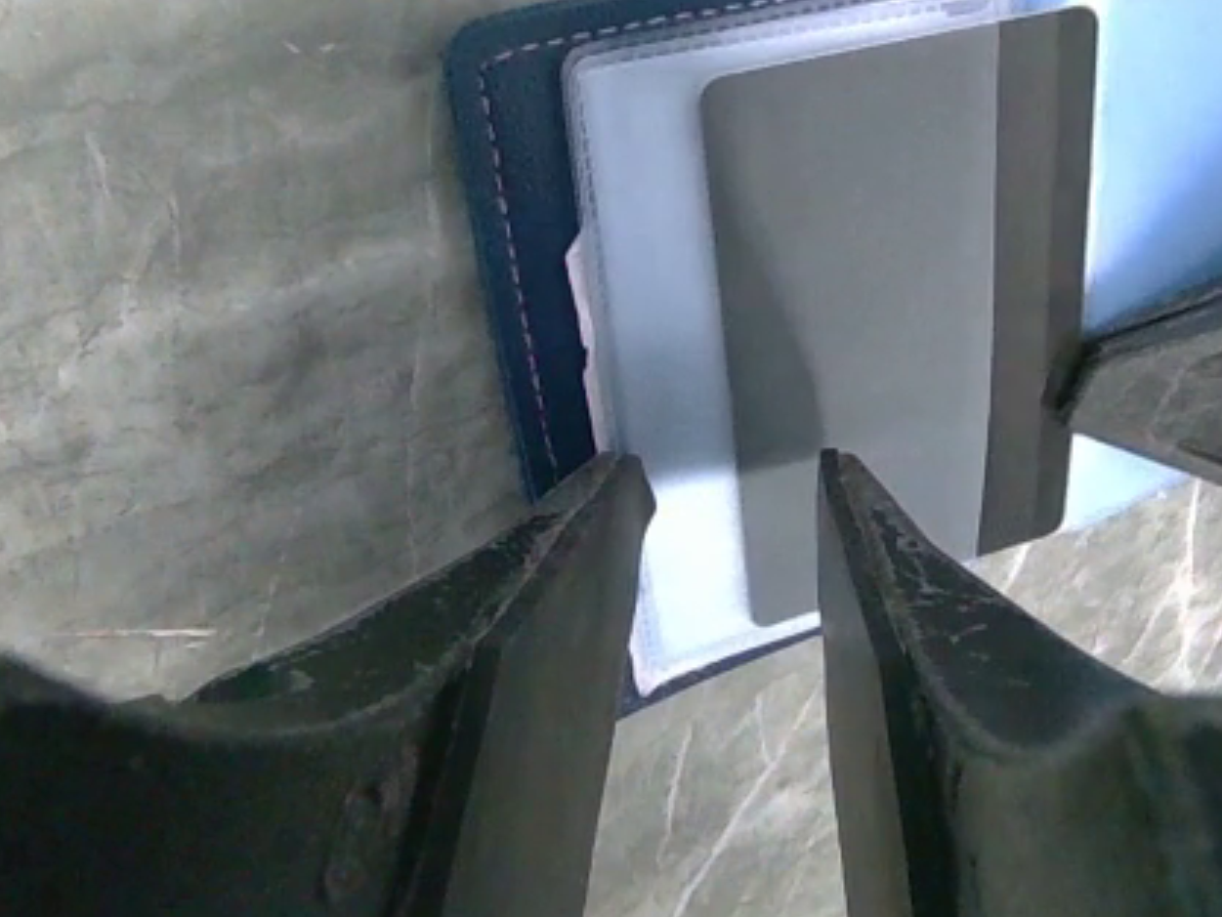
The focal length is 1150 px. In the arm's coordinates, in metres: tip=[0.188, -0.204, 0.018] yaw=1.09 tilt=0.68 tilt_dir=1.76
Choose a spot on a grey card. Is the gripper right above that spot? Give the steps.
Grey card: pixel (895, 183)
Spot straight below the gripper: (747, 458)
Error right in the image ≈ 0.020 m
Error up in the image ≈ 0.035 m
Image right, in the arm's axes = (cos(yaw), sin(yaw)) = (cos(1.09), sin(1.09)) = (0.462, 0.887)
Image up, in the arm's axes = (-sin(yaw), cos(yaw)) = (-0.887, 0.462)
Move = error right × image right + error up × image up = 0.020 × (0.462, 0.887) + 0.035 × (-0.887, 0.462) = (-0.022, 0.034) m
New position = tip + move = (0.188, -0.204) + (-0.022, 0.034) = (0.166, -0.170) m
Length of the move = √((-0.022)² + 0.034²) = 0.040 m
Lined up (within 0.02 m)? 0.040 ≥ 0.02, so no
